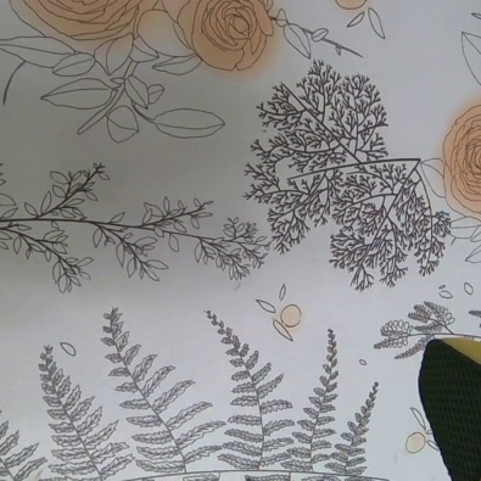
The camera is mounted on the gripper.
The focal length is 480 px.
wrist view, how much up or down to line the jaws with the paper sheet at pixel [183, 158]? Answer in a sentence.
Answer:
Moving 0.8 inches up aligns it.
Given the gripper's current pointing direction, how far ahead of the fingertips is the paper sheet? Tell me briefly.
Answer:
Looks like 2.2 inches.
